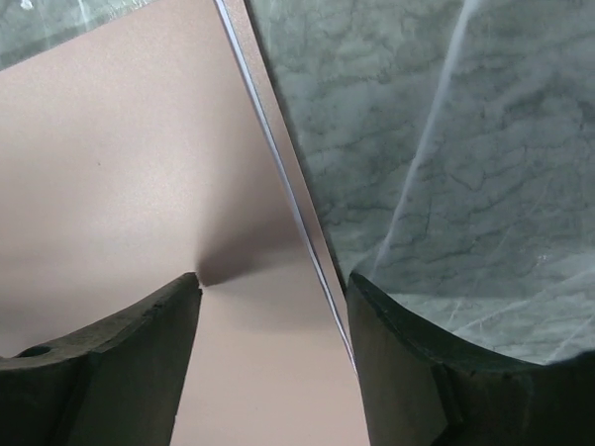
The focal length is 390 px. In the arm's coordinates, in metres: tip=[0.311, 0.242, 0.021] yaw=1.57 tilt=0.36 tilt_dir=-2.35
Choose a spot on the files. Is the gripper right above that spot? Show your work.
Files: pixel (271, 168)
Spot straight below the gripper: (276, 273)
Error right in the image ≈ 0.000 m
Error up in the image ≈ 0.045 m
Image right, in the arm's axes = (cos(yaw), sin(yaw)) = (cos(1.57), sin(1.57)) = (0.001, 1.000)
Image up, in the arm's axes = (-sin(yaw), cos(yaw)) = (-1.000, 0.001)
Move = error right × image right + error up × image up = 0.000 × (0.001, 1.000) + 0.045 × (-1.000, 0.001) = (-0.045, 0.000) m
Target = tip + move = (0.311, 0.242) + (-0.045, 0.000) = (0.266, 0.242) m
Distance to move = √((-0.045)² + 0.000²) = 0.045 m
Lined up (within 0.02 m)? 0.045 ≥ 0.02, so no
